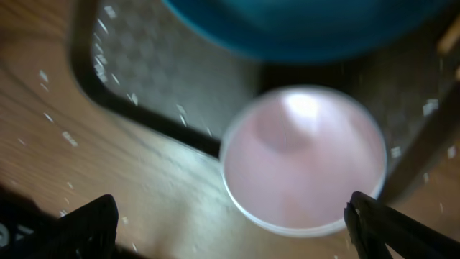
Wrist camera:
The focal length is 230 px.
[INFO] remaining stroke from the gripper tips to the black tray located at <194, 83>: 0.120 meters
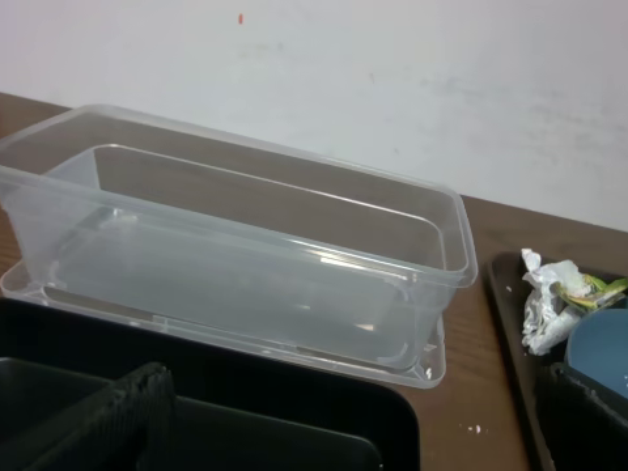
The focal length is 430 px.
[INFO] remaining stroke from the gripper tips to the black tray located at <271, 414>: 0.114 meters
